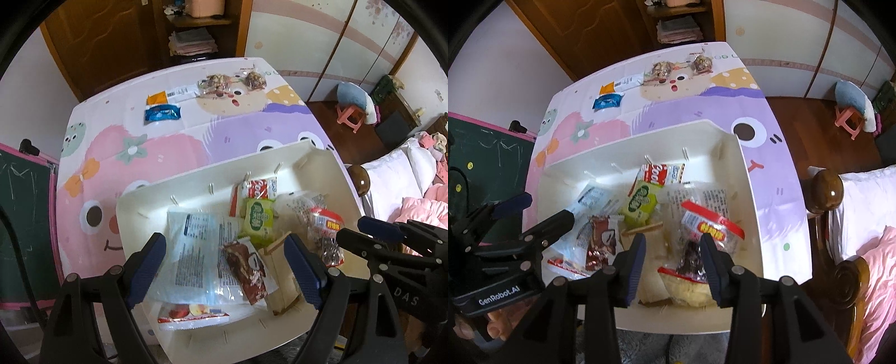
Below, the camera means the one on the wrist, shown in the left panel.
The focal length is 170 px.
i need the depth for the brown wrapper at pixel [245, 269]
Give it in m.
I'd estimate 0.17 m.

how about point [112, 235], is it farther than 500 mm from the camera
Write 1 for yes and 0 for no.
0

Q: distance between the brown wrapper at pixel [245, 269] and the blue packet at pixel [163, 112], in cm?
About 32 cm.

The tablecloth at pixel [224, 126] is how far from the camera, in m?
Looks like 0.33 m.

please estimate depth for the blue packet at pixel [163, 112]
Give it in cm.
The blue packet at pixel [163, 112] sits about 32 cm away.

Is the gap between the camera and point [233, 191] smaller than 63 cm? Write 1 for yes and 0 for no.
1

